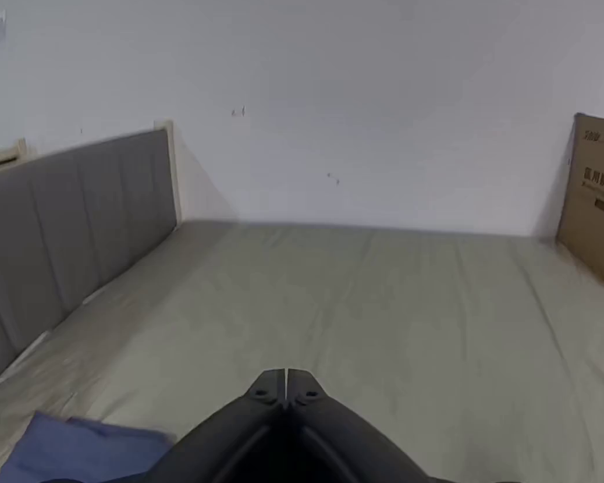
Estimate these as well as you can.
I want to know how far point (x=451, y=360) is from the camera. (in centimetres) 53.6 cm.
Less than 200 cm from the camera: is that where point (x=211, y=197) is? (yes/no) yes
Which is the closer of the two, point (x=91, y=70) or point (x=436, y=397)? Going with point (x=436, y=397).
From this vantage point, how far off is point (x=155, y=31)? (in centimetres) It's 95.5 cm away.
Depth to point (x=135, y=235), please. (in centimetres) 89.3 cm.
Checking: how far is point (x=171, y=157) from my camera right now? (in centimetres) About 110.6 cm from the camera.
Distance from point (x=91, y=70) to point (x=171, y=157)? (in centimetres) 53.2 cm
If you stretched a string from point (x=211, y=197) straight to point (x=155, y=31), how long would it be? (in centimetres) About 66.3 cm apart.
